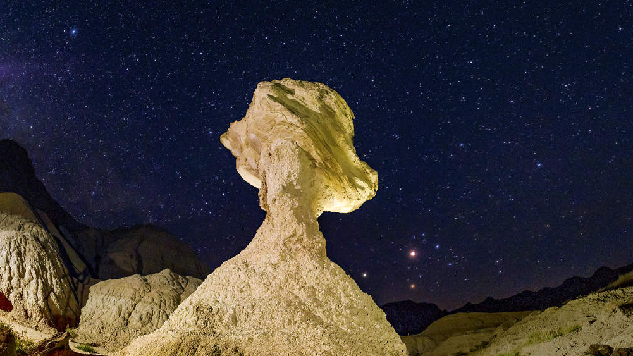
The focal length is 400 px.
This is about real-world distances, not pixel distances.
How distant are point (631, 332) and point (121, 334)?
451 inches

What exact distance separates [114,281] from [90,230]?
8.17 metres

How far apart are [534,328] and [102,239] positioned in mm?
18462

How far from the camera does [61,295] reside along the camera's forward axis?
1031 centimetres

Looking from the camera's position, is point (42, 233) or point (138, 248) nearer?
point (42, 233)

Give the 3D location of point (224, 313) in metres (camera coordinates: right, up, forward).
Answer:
(-1.27, -1.87, 5.49)

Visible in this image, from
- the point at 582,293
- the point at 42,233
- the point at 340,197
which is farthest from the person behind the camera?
the point at 582,293

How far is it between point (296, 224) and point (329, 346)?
202 centimetres

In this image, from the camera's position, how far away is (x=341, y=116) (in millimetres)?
7738

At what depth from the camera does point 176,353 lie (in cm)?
494

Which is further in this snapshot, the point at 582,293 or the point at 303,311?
the point at 582,293

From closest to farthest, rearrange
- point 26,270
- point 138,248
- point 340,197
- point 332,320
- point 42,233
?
point 332,320 < point 340,197 < point 26,270 < point 42,233 < point 138,248

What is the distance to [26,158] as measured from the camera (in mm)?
21415

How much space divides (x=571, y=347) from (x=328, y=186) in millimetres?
6033

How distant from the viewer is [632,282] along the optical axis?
13789 millimetres

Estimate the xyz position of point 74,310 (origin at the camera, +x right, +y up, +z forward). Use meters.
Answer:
(-6.38, -3.51, 10.76)

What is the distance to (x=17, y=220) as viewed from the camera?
1169cm

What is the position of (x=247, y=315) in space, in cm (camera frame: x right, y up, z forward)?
(-93, -187, 537)

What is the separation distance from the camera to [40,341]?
20.6 feet

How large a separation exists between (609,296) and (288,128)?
11.0 metres

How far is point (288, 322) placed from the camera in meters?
5.21

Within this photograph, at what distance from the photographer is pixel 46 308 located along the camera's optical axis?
979cm
